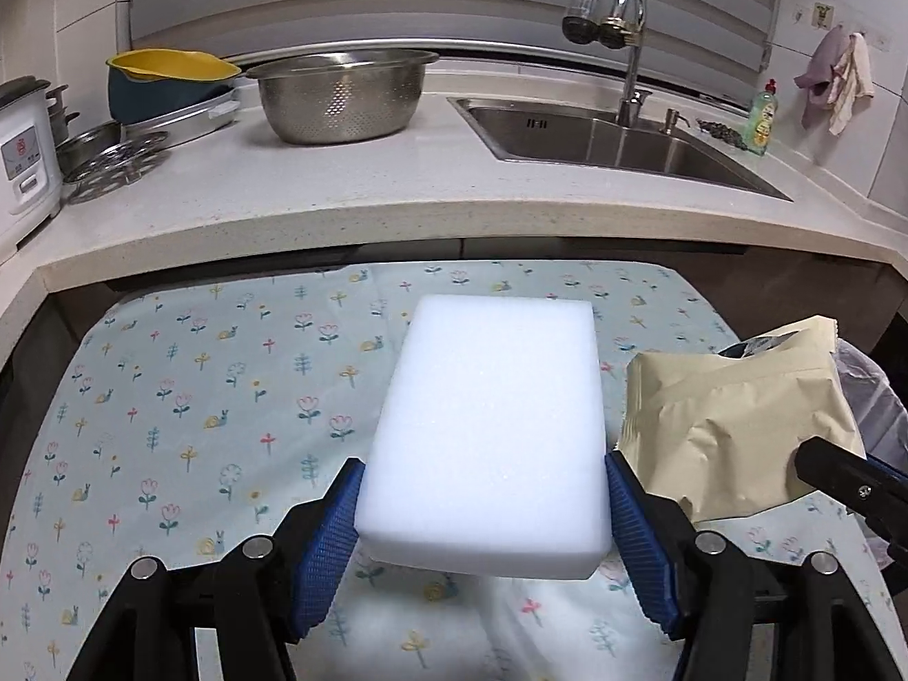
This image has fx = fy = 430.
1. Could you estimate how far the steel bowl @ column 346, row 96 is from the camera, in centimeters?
43.6 centimeters
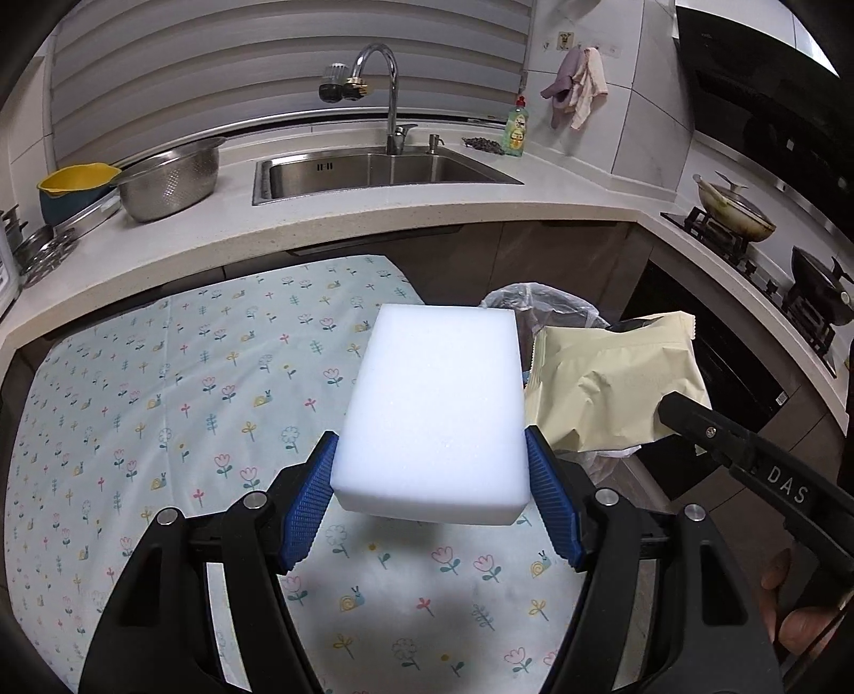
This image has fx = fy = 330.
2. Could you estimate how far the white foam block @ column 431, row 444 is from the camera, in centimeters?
10.8 centimeters
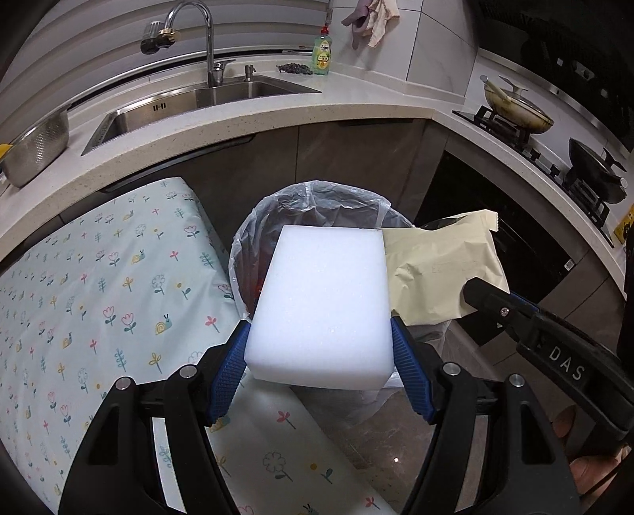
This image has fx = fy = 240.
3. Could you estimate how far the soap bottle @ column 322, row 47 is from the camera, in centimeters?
67.4 centimeters
